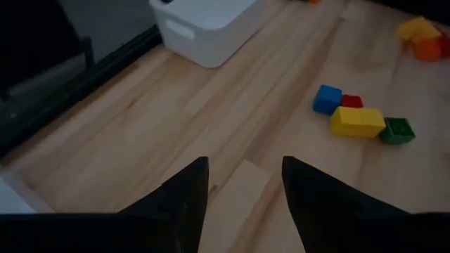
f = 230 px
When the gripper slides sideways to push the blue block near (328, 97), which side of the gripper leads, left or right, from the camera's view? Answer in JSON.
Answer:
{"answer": "right"}
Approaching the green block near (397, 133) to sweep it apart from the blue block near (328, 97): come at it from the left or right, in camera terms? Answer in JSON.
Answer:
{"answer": "left"}
